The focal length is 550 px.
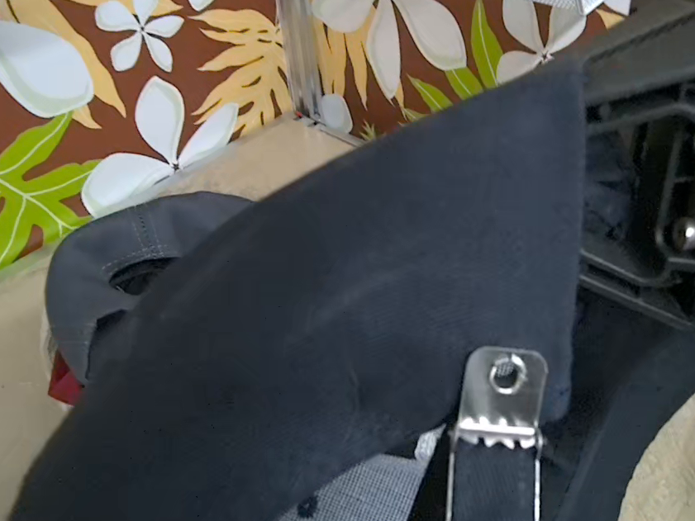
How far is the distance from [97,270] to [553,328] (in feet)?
1.198

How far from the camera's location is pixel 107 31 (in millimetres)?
691

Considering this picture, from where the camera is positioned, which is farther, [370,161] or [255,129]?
[255,129]

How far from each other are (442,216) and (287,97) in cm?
85.9

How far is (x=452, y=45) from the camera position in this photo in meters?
0.695

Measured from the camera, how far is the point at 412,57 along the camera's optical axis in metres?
0.750

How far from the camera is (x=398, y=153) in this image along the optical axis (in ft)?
0.339

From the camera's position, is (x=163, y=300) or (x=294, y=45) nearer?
(x=163, y=300)

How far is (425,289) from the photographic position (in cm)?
9.7

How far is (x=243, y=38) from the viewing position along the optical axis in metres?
0.818

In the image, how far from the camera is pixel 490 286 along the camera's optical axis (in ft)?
0.310

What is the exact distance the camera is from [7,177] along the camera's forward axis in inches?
26.75

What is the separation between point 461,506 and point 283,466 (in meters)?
0.035

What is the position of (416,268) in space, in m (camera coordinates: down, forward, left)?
(0.001, 0.098, -0.013)

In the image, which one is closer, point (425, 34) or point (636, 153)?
point (636, 153)

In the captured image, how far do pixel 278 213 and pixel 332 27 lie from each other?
2.576ft

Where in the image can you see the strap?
(494, 488)

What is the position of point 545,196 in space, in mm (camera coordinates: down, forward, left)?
(-11, 95, -36)

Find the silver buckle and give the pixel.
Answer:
(499, 399)
